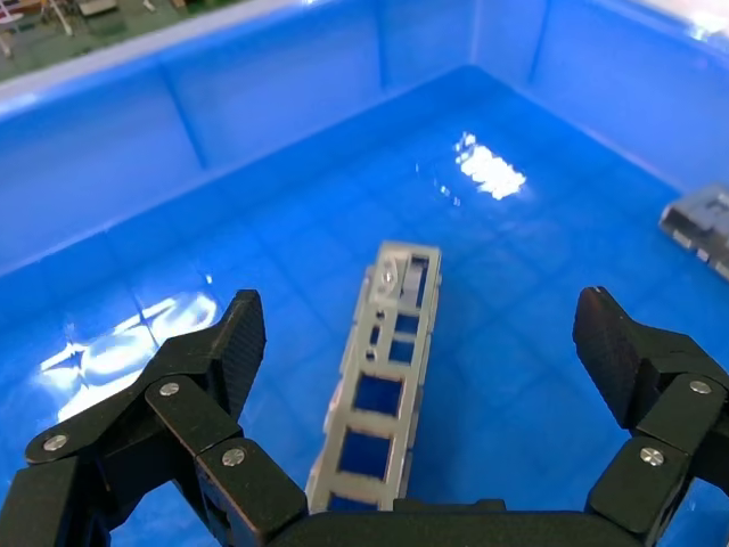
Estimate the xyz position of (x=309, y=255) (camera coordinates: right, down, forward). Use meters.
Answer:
(-0.029, -0.009, 0.266)

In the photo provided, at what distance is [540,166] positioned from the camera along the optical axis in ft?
0.945

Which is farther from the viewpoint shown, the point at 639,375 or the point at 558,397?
the point at 558,397

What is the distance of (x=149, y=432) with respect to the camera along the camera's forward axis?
10.3 centimetres

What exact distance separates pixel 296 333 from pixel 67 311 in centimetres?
12.2

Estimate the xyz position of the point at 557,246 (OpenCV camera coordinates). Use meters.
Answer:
(0.100, -0.014, 0.251)

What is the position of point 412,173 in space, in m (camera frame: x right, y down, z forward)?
(0.029, -0.060, 0.297)

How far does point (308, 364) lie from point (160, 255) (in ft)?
0.370

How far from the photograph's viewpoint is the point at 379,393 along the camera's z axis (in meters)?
0.189

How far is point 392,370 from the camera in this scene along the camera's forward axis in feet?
0.622

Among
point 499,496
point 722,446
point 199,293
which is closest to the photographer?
point 722,446

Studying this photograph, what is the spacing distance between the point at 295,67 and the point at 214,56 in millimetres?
48

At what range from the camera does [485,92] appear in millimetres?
338

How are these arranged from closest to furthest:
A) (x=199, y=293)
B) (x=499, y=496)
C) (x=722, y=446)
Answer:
(x=722, y=446)
(x=499, y=496)
(x=199, y=293)

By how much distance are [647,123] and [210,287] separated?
0.818 ft

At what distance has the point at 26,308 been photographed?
26.4 centimetres

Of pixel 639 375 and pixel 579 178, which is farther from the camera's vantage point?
pixel 579 178

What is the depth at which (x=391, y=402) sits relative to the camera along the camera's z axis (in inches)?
7.33

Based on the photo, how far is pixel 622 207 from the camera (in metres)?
0.261

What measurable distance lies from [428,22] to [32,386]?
0.305 metres

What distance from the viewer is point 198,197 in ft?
0.999

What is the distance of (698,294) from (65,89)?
1.039 feet

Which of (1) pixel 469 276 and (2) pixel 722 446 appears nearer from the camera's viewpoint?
(2) pixel 722 446
